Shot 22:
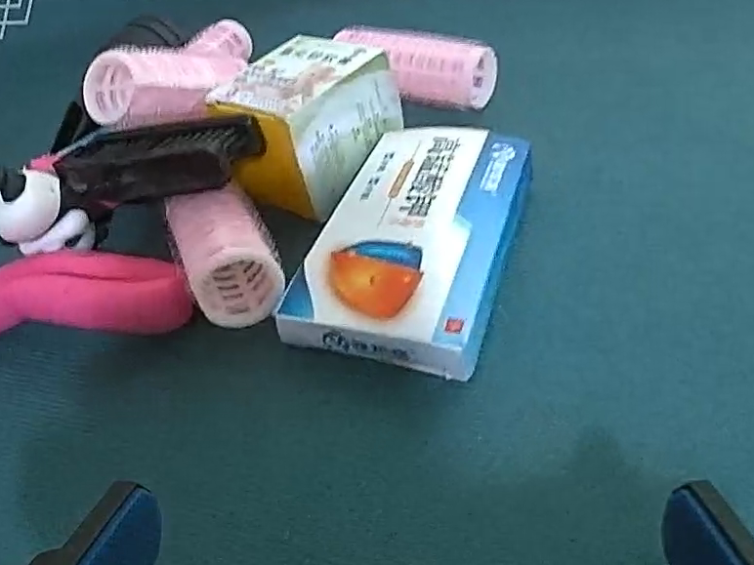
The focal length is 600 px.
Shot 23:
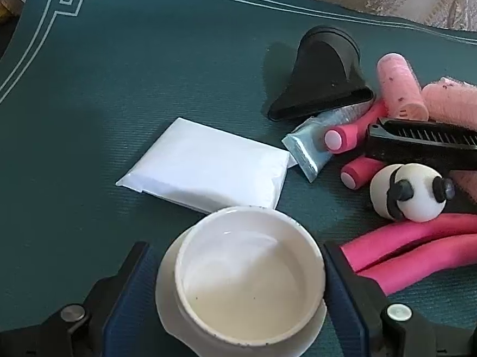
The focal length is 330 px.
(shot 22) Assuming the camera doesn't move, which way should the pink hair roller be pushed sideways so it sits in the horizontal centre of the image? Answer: Right
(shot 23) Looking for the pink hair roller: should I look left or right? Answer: Right
